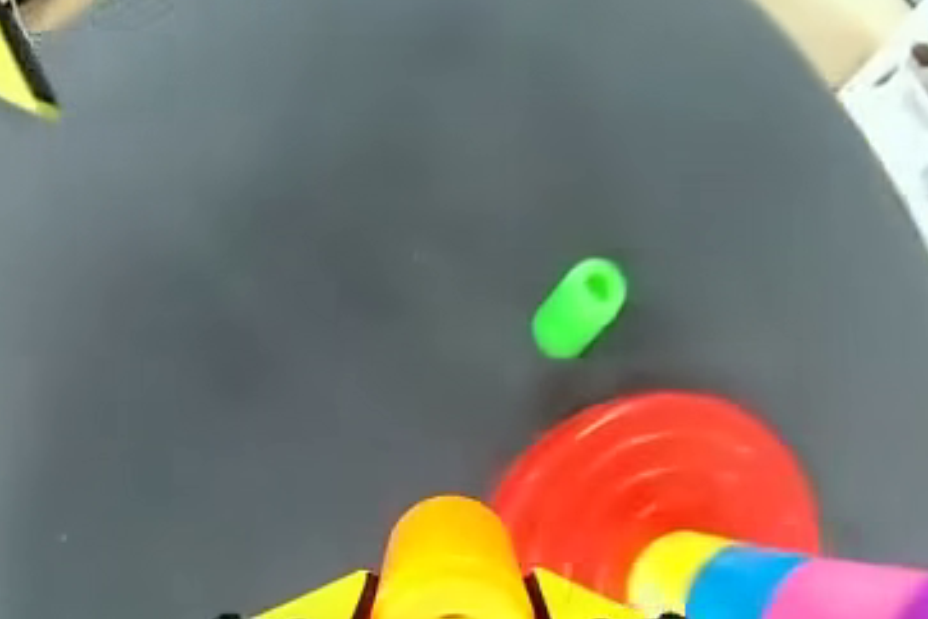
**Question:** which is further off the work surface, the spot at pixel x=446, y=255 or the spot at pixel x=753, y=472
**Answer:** the spot at pixel x=753, y=472

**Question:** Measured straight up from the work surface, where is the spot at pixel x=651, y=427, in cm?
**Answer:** 2.1 cm

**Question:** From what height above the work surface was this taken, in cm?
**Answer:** 23.5 cm

